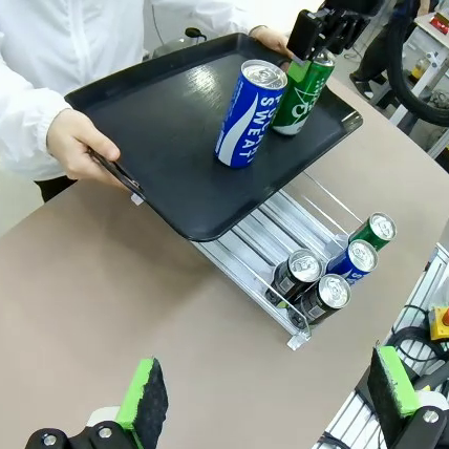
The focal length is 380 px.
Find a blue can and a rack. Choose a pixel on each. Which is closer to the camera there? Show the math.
Blue can: at (262, 81), depth: about 40.3 cm
Rack: at (302, 215), depth: about 71.4 cm
Comparison: 40.3 < 71.4
Closer to the camera: blue can
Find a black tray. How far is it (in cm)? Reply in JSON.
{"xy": [159, 109], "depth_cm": 51.1}
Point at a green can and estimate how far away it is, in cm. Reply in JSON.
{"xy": [379, 230], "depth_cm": 56.7}
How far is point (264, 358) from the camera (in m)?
0.583
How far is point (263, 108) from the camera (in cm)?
41.4
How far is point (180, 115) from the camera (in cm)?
51.6
